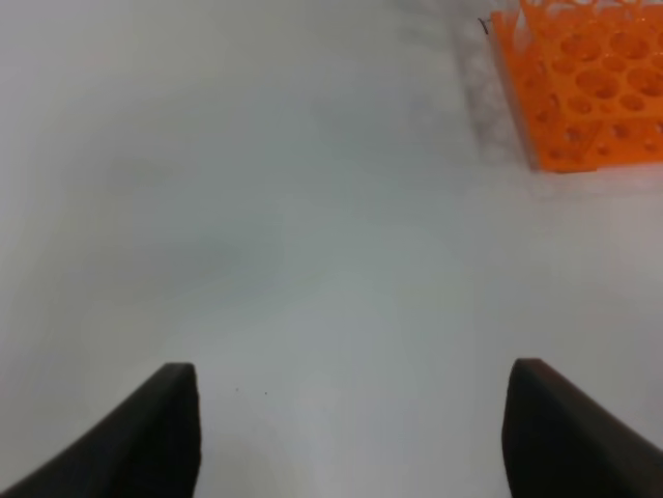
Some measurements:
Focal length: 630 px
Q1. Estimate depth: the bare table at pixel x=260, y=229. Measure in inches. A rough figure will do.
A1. 16

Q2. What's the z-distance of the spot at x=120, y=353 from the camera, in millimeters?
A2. 366

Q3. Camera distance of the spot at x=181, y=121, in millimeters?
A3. 459

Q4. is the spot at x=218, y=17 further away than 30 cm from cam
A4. Yes.

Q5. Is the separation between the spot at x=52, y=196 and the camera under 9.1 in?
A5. No.

